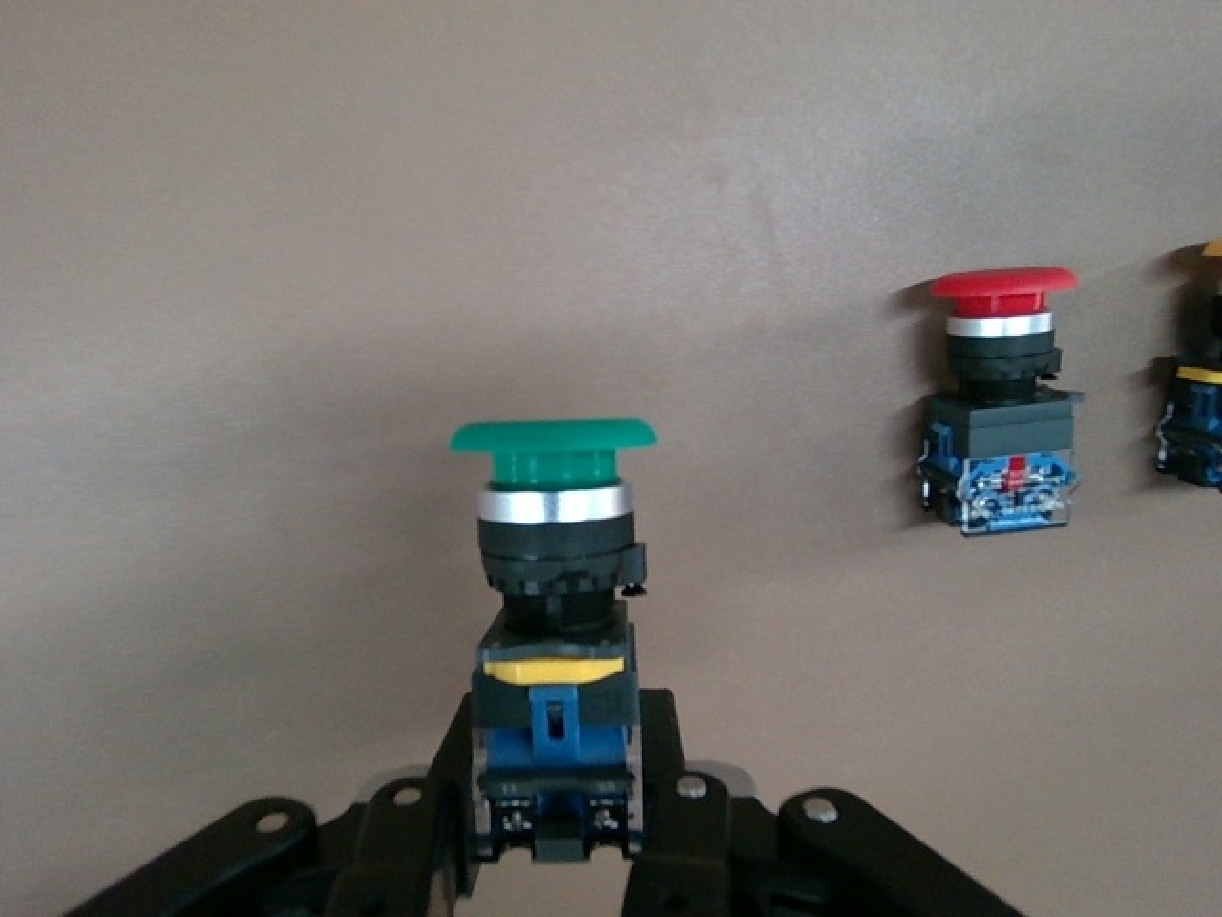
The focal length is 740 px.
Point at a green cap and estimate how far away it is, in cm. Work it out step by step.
Location: (537, 453)
Edges: (553, 420), (555, 489)
Size in pixels = sqrt((555 - 553)^2 + (489 - 420)^2) = 69 px
True size: about 1.2 cm
Distance from the camera = focal length * true size / size in pixels = 740 * 1.2 / 69 = 12.9 cm
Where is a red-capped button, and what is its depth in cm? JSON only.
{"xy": [990, 295], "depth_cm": 20.8}
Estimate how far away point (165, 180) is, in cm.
21.6
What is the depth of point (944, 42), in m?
0.222
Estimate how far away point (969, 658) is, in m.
0.263
